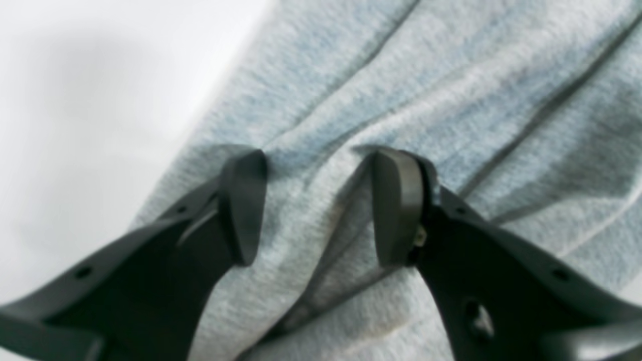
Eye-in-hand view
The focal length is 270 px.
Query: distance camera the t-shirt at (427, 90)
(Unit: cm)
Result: About 10.2 cm from the camera.
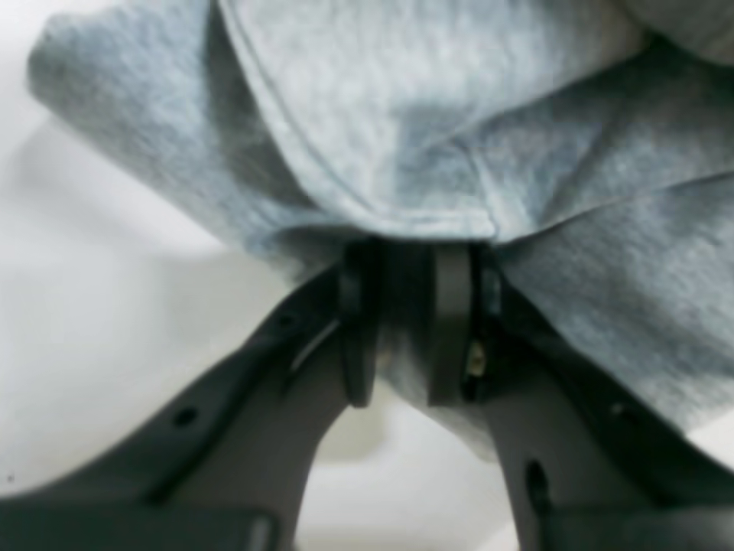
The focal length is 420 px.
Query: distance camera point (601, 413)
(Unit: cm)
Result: About 5.8 cm from the camera.
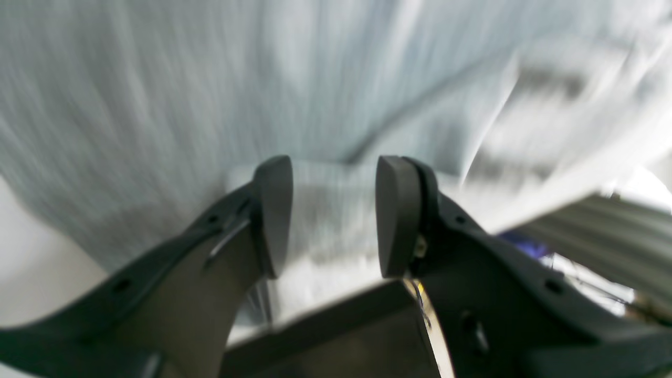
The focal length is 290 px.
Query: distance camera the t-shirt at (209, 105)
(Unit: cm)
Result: About 15.7 cm from the camera.
